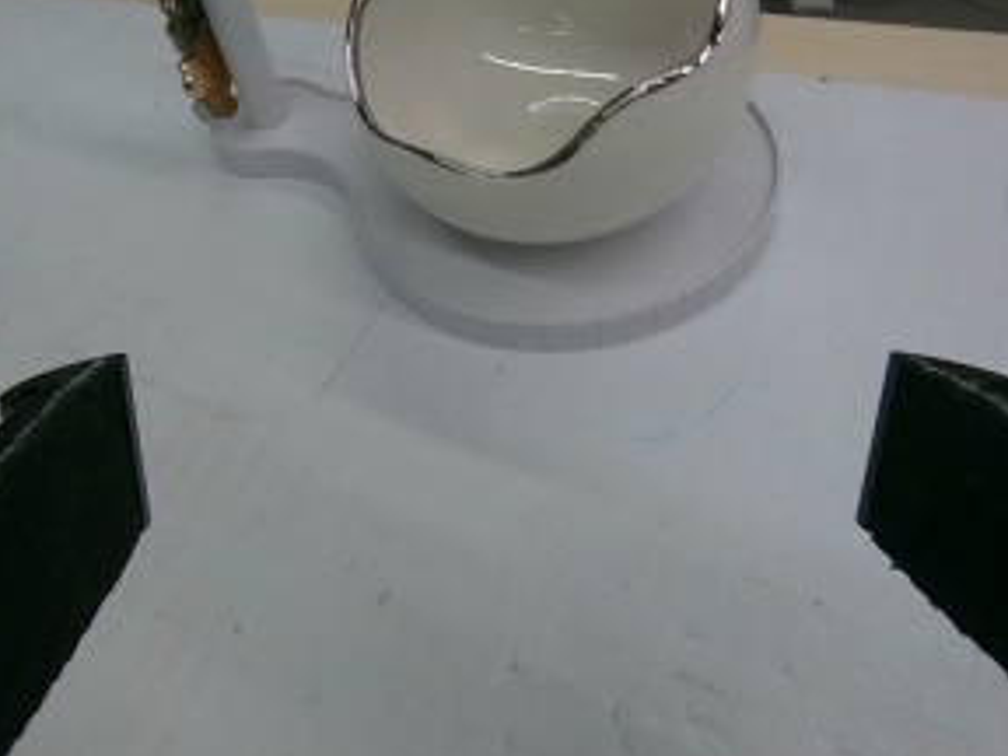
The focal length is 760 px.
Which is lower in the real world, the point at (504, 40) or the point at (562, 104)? The point at (562, 104) is lower.
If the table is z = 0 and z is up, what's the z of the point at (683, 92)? It's 3.3 inches up.
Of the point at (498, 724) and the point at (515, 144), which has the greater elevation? It's the point at (515, 144).
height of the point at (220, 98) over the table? It's 1.2 inches up.
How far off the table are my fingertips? The tips are 4.9 inches up.
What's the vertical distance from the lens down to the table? The camera is at 8.6 inches.
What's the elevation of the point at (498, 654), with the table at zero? Its height is 0.0 inches.
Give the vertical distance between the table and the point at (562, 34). It's 2.1 inches up.
